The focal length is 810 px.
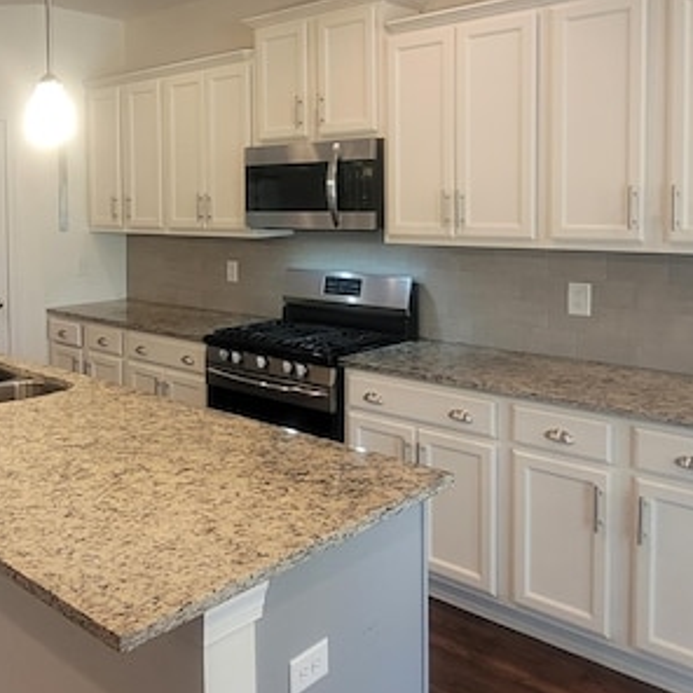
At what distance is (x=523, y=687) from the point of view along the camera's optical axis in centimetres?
292

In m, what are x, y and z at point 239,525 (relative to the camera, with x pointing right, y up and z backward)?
(-0.22, -0.34, -1.63)

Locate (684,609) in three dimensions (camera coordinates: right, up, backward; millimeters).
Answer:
(962, -746, -2803)

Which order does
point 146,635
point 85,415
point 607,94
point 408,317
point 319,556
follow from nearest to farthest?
point 146,635 → point 319,556 → point 85,415 → point 607,94 → point 408,317

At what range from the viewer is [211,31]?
4396 millimetres

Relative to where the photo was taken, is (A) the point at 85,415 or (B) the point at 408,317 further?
(B) the point at 408,317

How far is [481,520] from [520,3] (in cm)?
186

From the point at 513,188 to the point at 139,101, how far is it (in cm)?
236

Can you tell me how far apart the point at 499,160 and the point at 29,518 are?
2.22 m

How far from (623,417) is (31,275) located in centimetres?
335

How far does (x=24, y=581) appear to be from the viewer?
138cm

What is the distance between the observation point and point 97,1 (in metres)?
4.33

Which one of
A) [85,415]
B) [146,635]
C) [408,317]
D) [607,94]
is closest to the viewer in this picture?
[146,635]

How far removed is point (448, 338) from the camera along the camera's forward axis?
3736mm

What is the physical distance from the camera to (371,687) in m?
1.97

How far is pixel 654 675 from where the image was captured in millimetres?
2979

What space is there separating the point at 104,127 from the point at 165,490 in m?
3.46

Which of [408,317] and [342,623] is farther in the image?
[408,317]

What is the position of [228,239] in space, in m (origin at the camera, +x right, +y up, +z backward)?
(-0.68, 0.61, -4.55)

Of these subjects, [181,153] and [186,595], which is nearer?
[186,595]

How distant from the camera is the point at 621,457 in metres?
2.82

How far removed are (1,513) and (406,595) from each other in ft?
3.17

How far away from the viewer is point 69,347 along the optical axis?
185 inches
